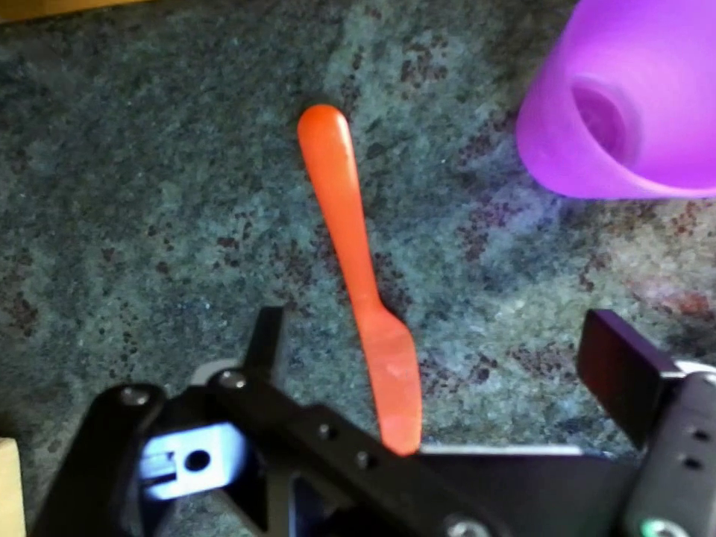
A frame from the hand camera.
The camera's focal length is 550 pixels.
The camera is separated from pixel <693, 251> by 25.0 centimeters.
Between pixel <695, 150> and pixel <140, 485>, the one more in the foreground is pixel <140, 485>.
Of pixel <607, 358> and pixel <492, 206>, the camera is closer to pixel <607, 358>.
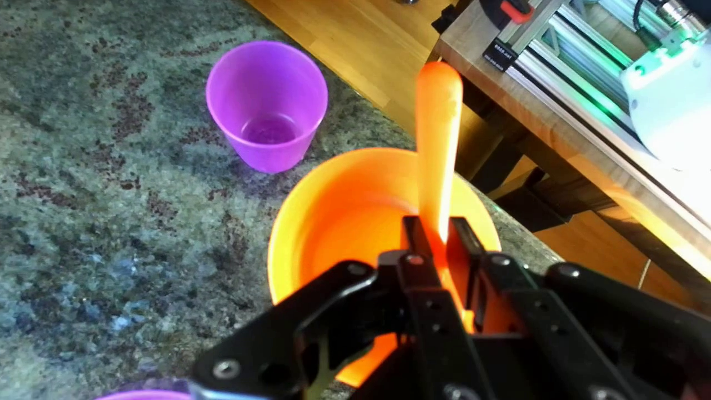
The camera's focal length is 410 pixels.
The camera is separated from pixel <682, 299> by 140.6 centimeters.
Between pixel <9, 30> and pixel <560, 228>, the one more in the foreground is pixel <9, 30>.
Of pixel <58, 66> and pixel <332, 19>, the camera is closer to pixel <58, 66>.
